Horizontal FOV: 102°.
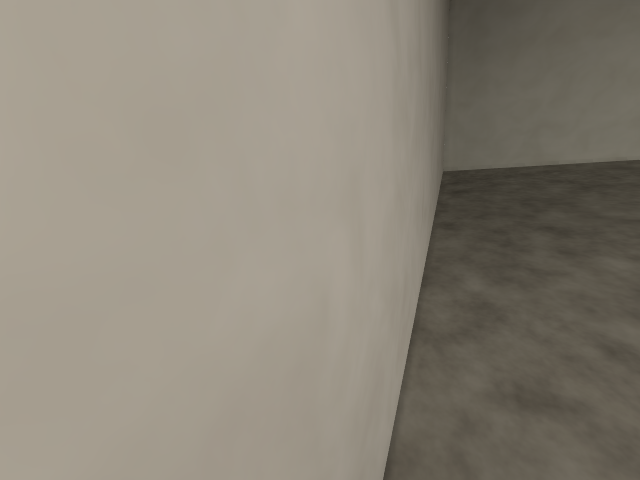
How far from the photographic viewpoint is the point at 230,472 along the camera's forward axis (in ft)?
0.851

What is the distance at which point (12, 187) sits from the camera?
0.121m

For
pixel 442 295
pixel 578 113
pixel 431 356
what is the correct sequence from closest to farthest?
pixel 431 356
pixel 442 295
pixel 578 113

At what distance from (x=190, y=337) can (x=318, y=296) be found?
0.230m

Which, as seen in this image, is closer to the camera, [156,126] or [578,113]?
[156,126]

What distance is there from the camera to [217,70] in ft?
0.724

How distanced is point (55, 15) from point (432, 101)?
8.010 ft

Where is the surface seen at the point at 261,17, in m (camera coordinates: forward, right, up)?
(0.266, -0.059, 0.226)

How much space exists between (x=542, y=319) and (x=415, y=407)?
0.984 m

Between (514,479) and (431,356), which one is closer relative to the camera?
(514,479)

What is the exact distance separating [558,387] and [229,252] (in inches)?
65.25

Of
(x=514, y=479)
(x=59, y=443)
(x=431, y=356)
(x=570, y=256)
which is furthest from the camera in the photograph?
(x=570, y=256)

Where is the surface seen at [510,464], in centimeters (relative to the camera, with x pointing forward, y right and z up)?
(98.4, 71.7, -84.5)

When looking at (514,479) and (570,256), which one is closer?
(514,479)

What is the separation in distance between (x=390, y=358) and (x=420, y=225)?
1017 millimetres

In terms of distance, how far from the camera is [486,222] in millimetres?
2777

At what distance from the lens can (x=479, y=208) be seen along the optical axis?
10.270ft

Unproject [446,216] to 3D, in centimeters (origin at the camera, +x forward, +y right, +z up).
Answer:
(307.5, 148.8, 27.6)

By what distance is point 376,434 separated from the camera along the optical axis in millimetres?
858

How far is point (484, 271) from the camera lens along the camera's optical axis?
2.043 metres

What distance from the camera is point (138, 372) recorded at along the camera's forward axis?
17.6cm

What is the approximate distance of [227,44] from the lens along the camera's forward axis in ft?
0.751

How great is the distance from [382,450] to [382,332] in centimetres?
48.5
